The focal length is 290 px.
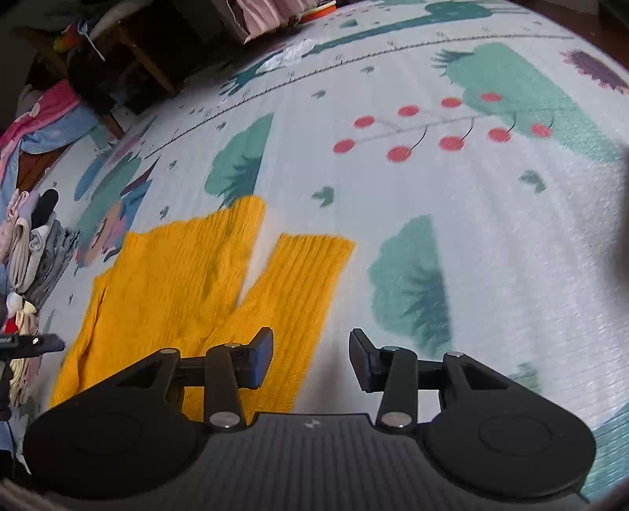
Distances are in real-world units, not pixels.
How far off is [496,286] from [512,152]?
0.12 m

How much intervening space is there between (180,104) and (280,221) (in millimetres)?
733

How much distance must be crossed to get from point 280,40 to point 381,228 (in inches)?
31.35

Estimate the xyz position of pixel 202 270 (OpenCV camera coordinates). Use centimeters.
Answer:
(-10.1, 0.5, 25.5)

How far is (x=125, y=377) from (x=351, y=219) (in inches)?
7.30

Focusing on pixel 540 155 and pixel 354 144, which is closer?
pixel 540 155

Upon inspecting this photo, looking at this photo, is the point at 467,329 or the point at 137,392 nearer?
the point at 137,392

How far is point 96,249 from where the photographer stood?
44.5 cm

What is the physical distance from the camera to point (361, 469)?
41 mm

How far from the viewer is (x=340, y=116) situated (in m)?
0.30

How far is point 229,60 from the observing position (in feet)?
2.42

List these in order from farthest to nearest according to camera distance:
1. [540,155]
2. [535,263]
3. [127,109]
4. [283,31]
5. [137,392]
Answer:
1. [127,109]
2. [283,31]
3. [540,155]
4. [535,263]
5. [137,392]

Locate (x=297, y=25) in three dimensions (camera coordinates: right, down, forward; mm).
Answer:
(-50, -774, 709)

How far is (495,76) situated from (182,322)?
42.4 cm

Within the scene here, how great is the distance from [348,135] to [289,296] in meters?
0.18

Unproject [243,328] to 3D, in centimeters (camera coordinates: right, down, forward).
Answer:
(-4.9, 4.5, 20.1)

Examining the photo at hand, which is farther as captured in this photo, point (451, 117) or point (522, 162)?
point (451, 117)

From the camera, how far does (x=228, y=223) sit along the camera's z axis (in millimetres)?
272

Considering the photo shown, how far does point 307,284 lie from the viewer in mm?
204

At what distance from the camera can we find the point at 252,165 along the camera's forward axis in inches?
12.67

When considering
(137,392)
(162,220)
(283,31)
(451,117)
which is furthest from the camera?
(283,31)

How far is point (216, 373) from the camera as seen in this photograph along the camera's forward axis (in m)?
0.08

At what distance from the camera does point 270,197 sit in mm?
274
